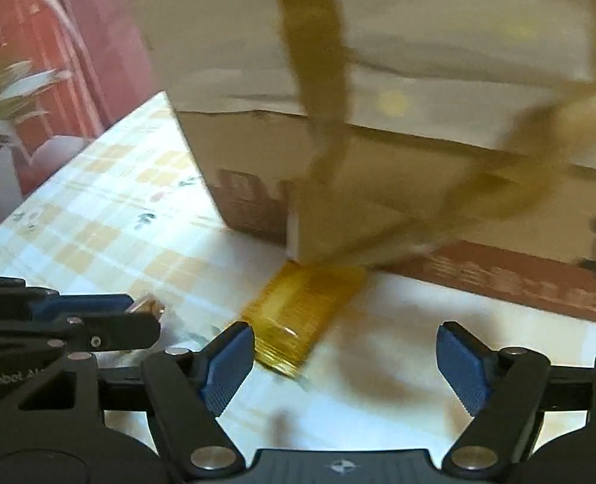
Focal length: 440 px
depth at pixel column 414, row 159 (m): 0.157
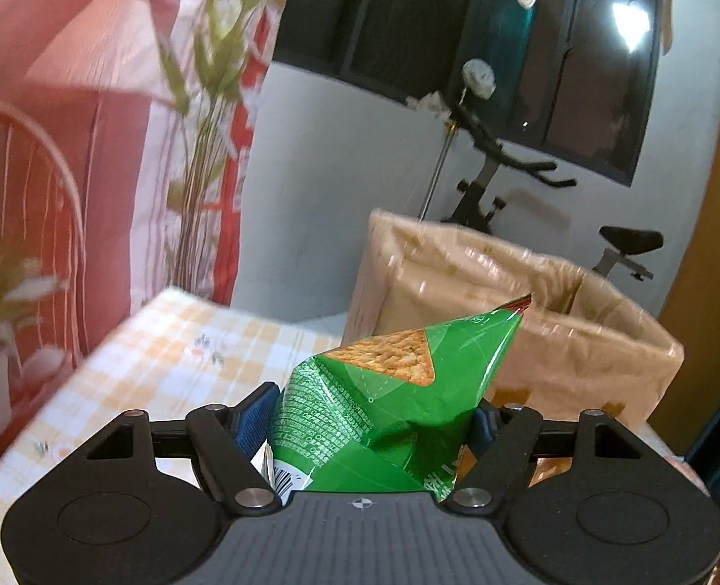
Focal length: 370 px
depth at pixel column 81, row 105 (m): 0.265
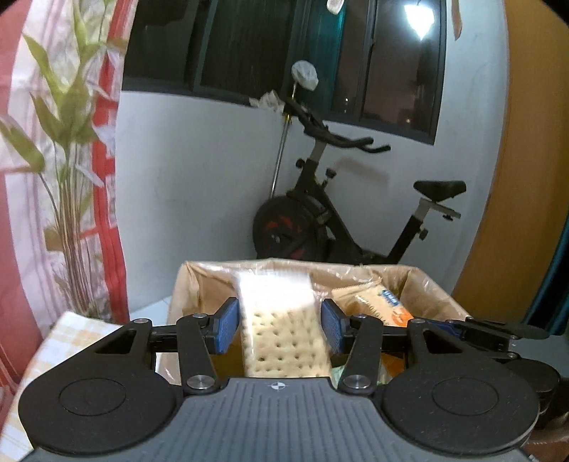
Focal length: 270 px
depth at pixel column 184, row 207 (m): 1.185
